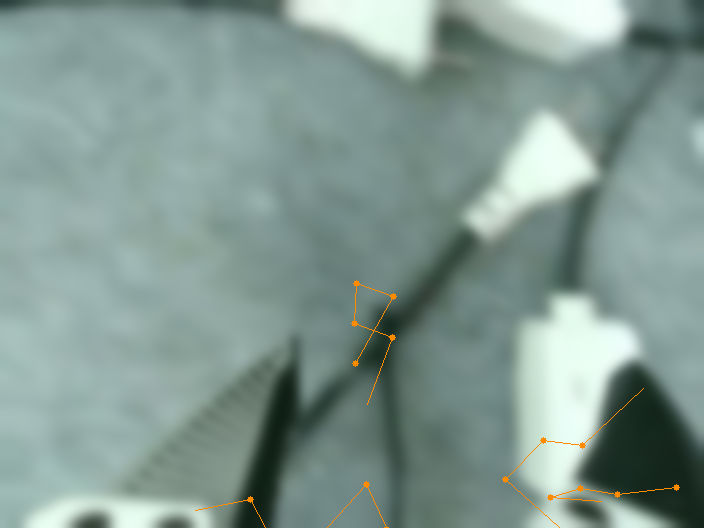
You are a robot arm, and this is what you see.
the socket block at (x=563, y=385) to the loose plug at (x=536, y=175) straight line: 6 cm
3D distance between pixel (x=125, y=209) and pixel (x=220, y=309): 4 cm
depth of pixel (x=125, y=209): 14 cm
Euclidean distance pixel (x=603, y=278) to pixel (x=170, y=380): 14 cm
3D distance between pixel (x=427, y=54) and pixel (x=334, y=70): 3 cm
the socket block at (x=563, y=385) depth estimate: 14 cm
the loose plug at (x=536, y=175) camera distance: 14 cm
